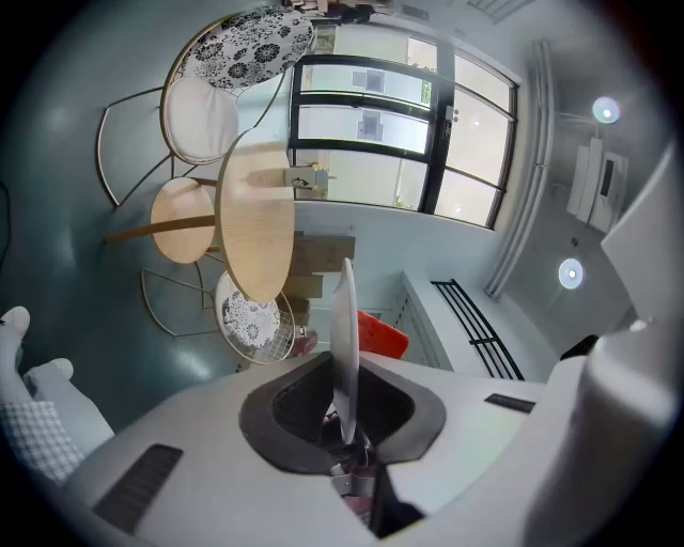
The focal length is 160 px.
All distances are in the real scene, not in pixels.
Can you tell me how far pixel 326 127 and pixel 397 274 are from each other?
286.6 centimetres

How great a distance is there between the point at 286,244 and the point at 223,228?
0.446m

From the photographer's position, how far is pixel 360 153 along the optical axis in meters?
2.288

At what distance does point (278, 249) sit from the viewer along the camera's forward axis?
23.49 inches

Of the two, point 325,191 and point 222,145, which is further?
point 325,191

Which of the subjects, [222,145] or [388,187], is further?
[388,187]

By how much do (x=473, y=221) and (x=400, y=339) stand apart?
3.997 meters

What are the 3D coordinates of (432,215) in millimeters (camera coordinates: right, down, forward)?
(1715, -1065, 2631)

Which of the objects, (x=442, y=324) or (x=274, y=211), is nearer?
(x=274, y=211)

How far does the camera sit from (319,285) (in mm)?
3136

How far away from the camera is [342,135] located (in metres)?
2.128

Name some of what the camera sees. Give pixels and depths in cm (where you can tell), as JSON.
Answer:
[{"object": "table", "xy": [255, 214], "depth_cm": 39.3}, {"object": "watermelon", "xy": [383, 333], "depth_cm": 12.6}, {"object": "plate", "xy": [343, 319]}]

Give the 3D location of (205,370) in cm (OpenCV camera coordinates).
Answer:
(-118.8, 86.9, 105.9)

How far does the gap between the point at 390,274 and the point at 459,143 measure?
279.6 cm

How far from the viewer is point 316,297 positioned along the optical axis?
3298 mm

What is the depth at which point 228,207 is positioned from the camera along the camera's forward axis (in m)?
0.269

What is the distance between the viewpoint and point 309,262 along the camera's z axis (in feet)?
8.972

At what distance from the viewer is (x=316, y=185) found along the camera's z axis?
610 mm
